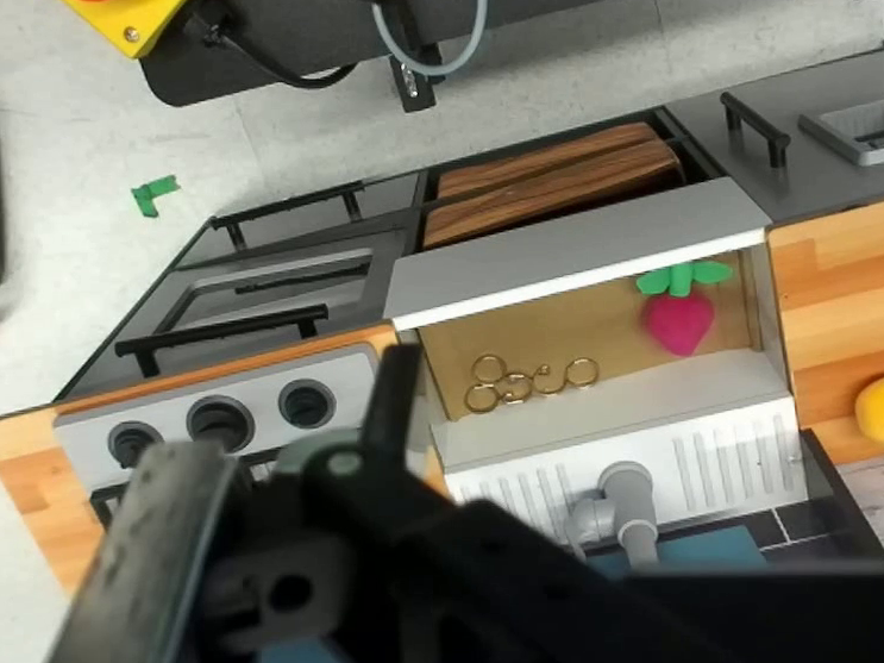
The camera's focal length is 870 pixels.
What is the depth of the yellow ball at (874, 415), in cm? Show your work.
True size ~ 5.3 cm
Edges: (871, 438), (879, 379)
Size in pixels = sqrt((879 - 871)**2 + (438 - 379)**2) = 60 px
Depth = focal length * true size / size in pixels = 870 * 5.3 / 60 = 76.8 cm
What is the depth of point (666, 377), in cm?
86.0
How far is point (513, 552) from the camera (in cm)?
9.1
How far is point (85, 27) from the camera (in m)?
1.216
